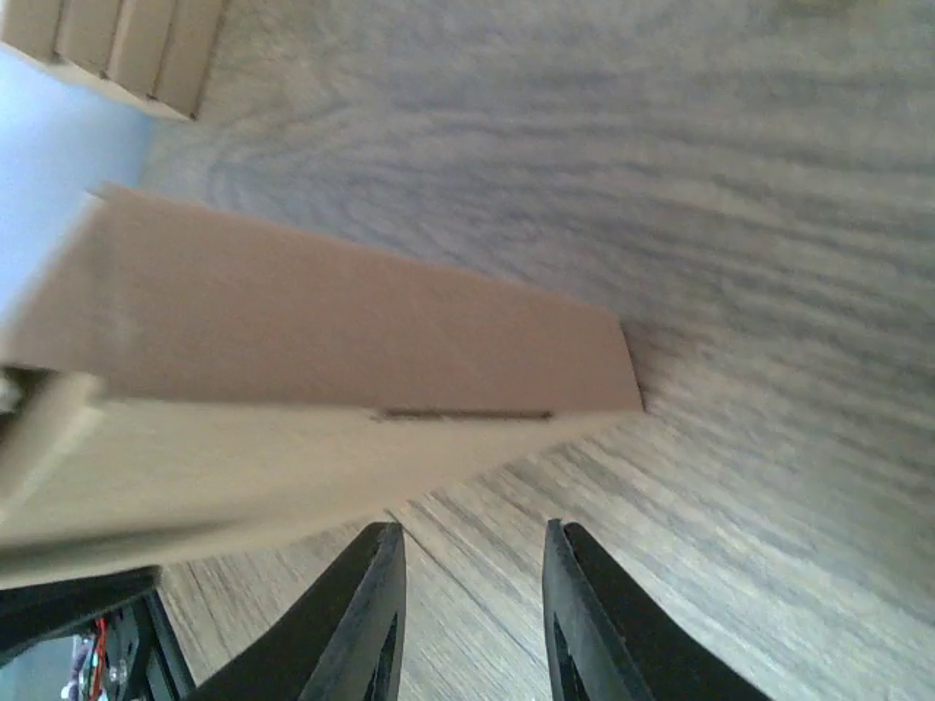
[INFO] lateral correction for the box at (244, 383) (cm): 3.0 to the left
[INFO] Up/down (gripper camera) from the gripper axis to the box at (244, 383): up
